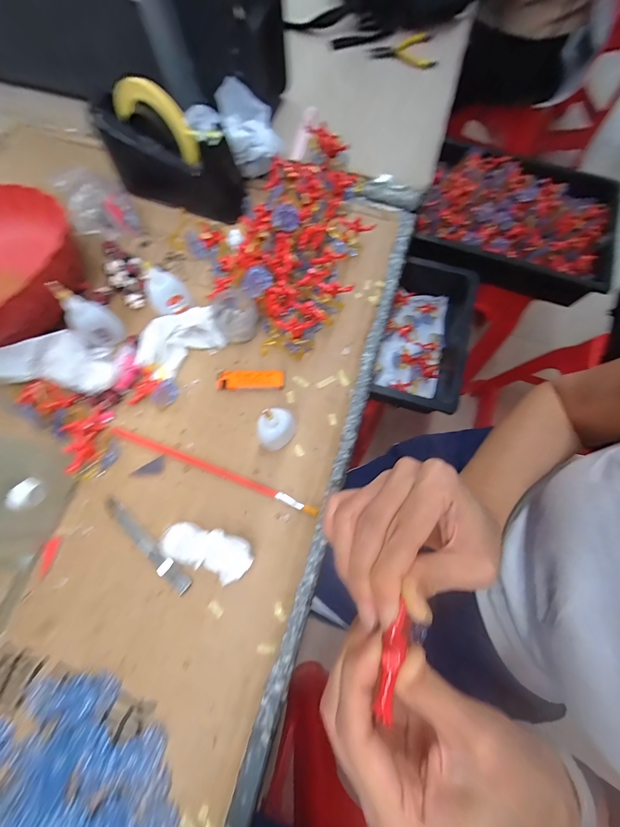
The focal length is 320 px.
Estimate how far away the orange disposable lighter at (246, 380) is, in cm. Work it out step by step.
Opposite edges: (217, 380), (284, 380)
Real size across the line of sight ≈ 8.3 cm
Size in the image = 284 - 217 = 67 px
Depth = focal length · real size / size in the image = 320 · 8.3 / 67 = 39.6 cm
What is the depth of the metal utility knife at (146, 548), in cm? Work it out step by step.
Opposite edges: (105, 501), (189, 589)
Real size across the line of sight ≈ 12.9 cm
Size in the image = √((189 - 105)² + (589 - 501)²) = 122 px
Depth = focal length · real size / size in the image = 320 · 12.9 / 122 = 33.8 cm
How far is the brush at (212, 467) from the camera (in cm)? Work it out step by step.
Opposite edges: (112, 430), (318, 512)
Real size across the line of sight ≈ 25.6 cm
Size in the image = √((318 - 112)² + (512 - 430)²) = 222 px
Depth = focal length · real size / size in the image = 320 · 25.6 / 222 = 36.9 cm
